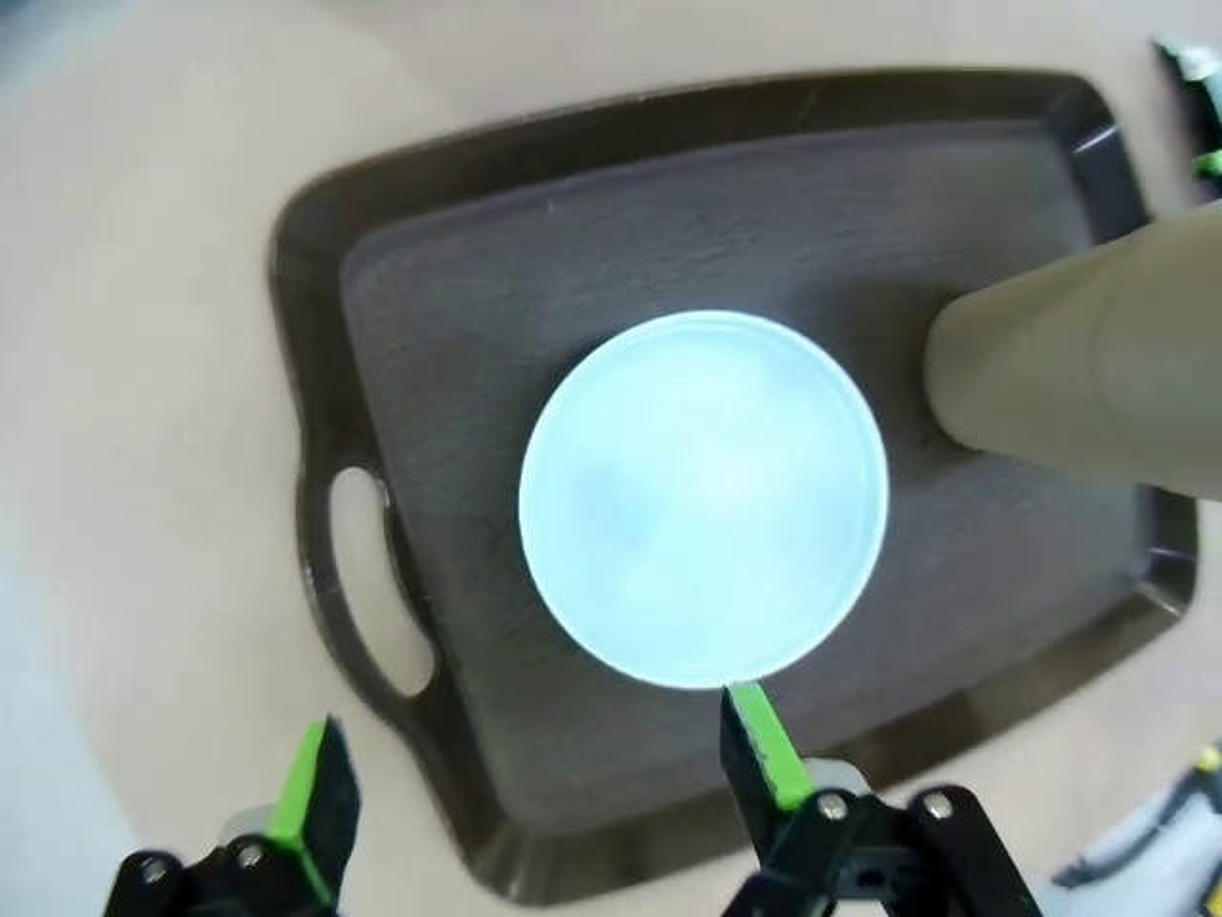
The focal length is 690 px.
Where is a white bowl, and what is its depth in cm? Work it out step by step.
Pixel: (701, 495)
Endpoints: (703, 312), (703, 686)
Size in pixels = 686 - 312 = 374 px
Real size ≈ 11.4 cm
Depth = focal length · real size / size in pixels = 690 · 11.4 / 374 = 21.0 cm
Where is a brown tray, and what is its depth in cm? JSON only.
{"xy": [447, 272], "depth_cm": 24.3}
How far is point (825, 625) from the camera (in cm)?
20.9
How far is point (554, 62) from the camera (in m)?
0.243
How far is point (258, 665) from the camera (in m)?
0.250
